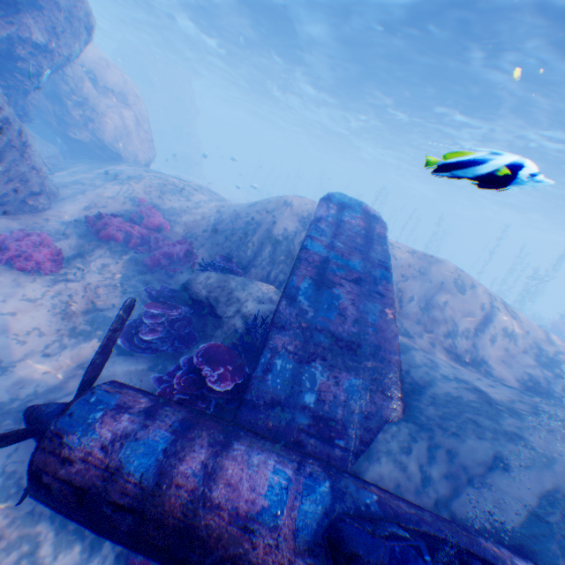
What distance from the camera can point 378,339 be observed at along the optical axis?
5312 mm

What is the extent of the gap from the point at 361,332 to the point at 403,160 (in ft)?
138

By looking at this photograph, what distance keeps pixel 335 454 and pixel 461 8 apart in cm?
1718

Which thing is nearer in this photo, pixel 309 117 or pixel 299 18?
pixel 299 18

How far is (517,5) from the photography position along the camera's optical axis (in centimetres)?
1065

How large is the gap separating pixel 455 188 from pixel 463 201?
10146 mm

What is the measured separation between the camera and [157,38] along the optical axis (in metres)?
30.4

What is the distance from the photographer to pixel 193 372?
4.57 metres

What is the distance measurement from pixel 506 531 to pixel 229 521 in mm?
3337

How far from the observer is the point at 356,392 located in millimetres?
4711

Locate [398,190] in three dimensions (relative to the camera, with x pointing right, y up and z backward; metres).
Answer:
(28.95, 23.00, -70.44)

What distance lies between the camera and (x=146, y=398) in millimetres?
3391

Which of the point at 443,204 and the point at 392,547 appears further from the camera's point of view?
the point at 443,204

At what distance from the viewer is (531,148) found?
2141cm

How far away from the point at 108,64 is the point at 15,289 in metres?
16.1

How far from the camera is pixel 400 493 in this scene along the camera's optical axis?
150 inches

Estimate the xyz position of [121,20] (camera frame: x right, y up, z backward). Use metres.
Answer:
(-16.78, 27.26, -29.42)

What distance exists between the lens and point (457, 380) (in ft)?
17.3

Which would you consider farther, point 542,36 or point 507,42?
point 507,42

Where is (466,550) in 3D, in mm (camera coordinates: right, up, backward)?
(1883, -2742, -2891)

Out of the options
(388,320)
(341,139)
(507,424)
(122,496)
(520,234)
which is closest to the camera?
(122,496)

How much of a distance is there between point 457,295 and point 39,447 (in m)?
9.08

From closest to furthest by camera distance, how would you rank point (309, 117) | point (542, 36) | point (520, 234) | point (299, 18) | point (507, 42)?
point (542, 36) → point (507, 42) → point (299, 18) → point (309, 117) → point (520, 234)
